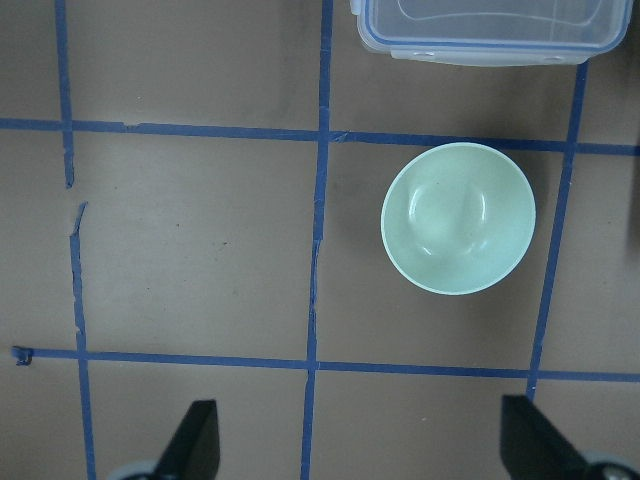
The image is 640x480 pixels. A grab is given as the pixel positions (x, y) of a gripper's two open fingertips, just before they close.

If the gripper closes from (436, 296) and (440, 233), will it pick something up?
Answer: Yes

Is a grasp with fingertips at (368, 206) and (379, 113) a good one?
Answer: No

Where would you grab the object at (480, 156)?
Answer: [[457, 204], [500, 144]]

